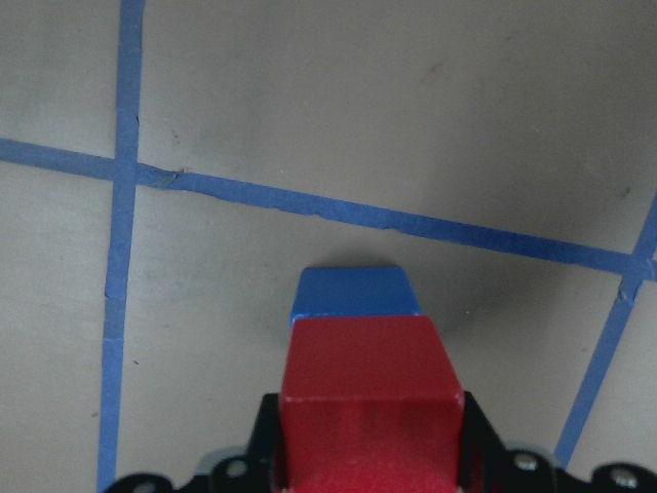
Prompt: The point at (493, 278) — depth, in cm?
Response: Estimated at 22.3 centimetres.

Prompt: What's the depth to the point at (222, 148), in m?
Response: I'd estimate 0.207 metres.

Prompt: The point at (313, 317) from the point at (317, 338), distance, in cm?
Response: Straight line: 1.4 centimetres.

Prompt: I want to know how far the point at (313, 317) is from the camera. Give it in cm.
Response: 17.6 centimetres or so.

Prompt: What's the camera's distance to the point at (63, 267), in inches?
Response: About 8.9 inches.

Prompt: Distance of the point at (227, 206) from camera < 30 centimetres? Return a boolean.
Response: true

